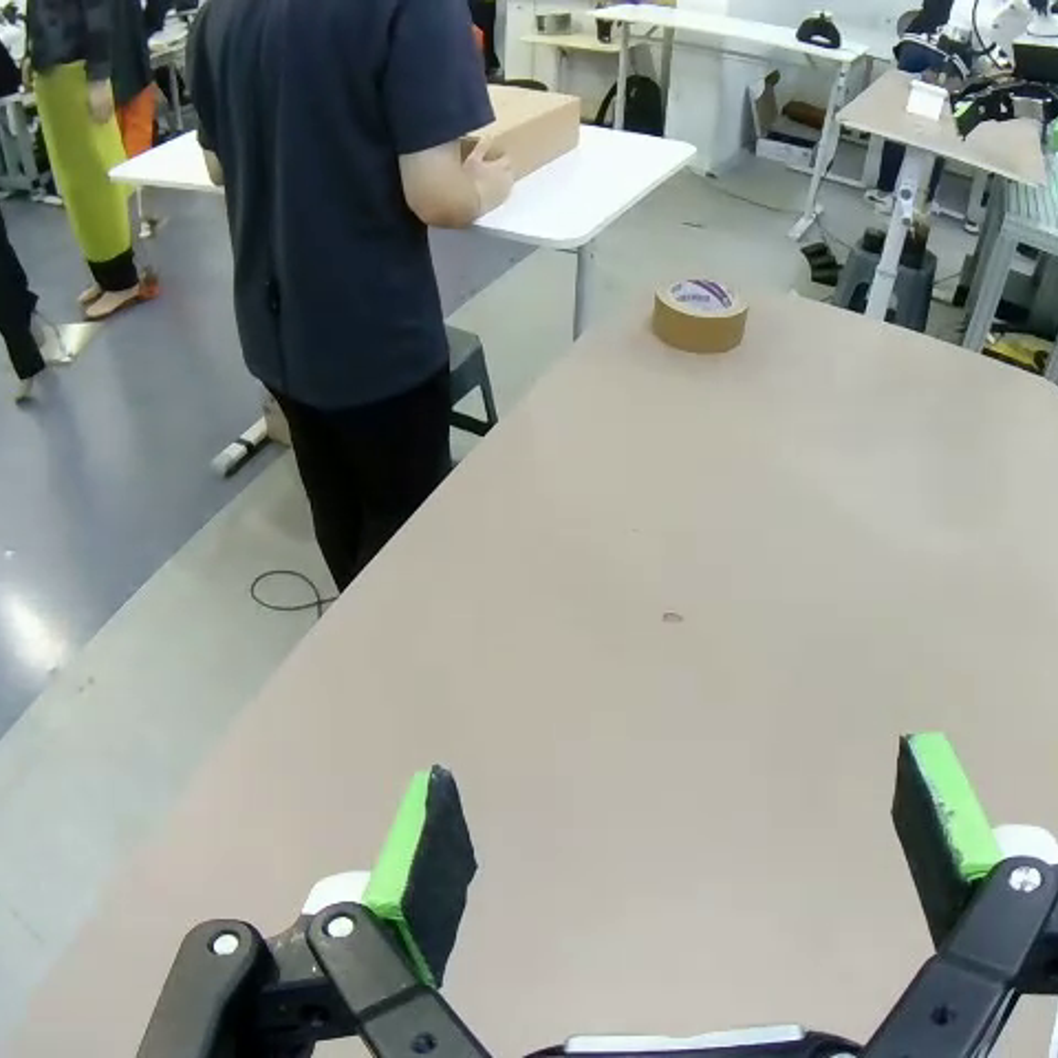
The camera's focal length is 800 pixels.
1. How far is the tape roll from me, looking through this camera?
The depth is 85.9 centimetres.
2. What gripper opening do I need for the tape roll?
Best guess: 10.9 centimetres.
